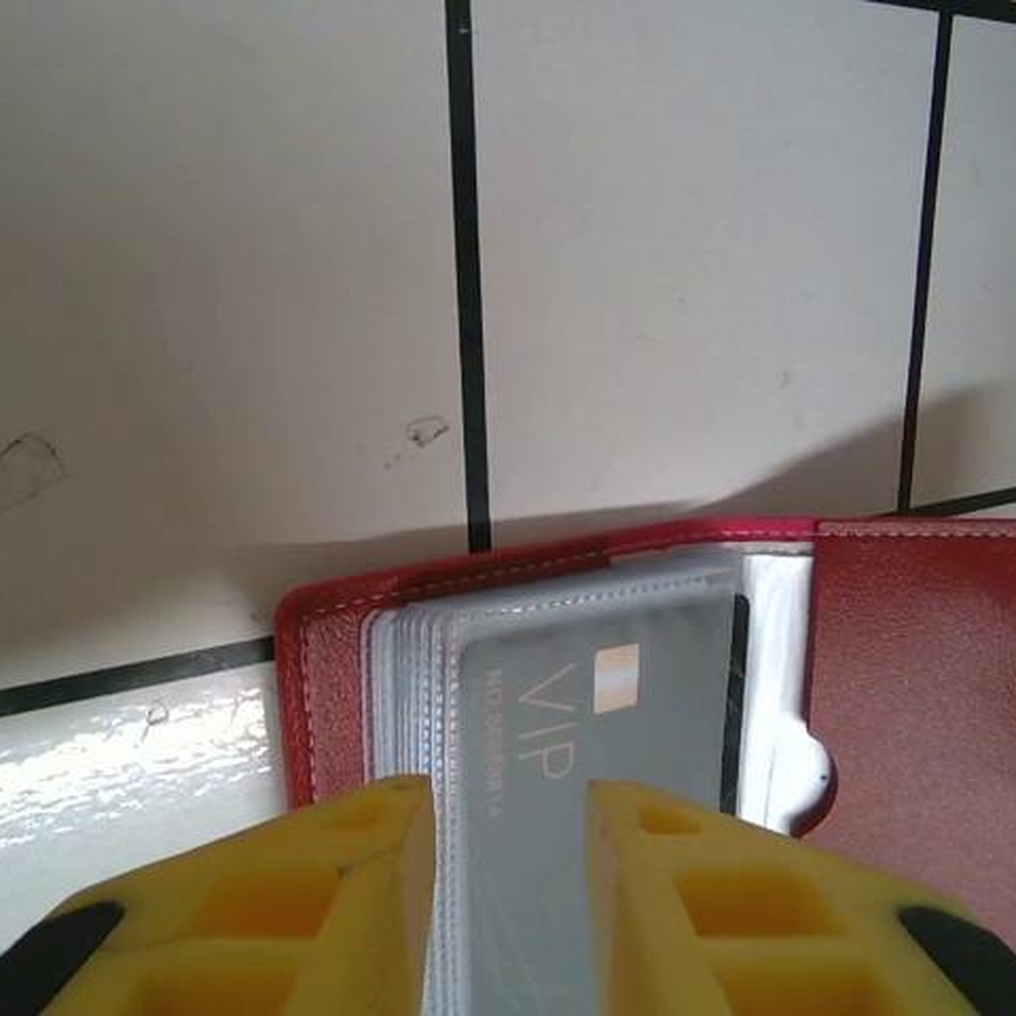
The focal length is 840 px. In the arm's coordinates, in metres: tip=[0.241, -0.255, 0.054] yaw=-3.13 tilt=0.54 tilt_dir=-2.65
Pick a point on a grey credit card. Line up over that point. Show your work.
Grey credit card: at (587, 699)
Going straight down, the gripper lands at: (401, 700)
Gap right in the picture ~ 0.031 m
Gap up in the picture ~ -0.005 m
Picture right, in the arm's axes = (cos(yaw), sin(yaw)) = (cos(-3.13), sin(-3.13)) = (-1.000, -0.012)
Picture up, in the arm's axes = (-sin(yaw), cos(yaw)) = (0.012, -1.000)
Move = gap right * picture right + gap up * picture up = 0.031 * (-1.000, -0.012) + (-0.005) * (0.012, -1.000) = (-0.031, 0.005) m
Target = tip + move = (0.241, -0.255) + (-0.031, 0.005) = (0.210, -0.250) m
Distance to move = sqrt((-0.031)**2 + 0.005**2) = 0.031 m
Lined up to begin with (within 0.02 m)? 0.031 >= 0.02, so no
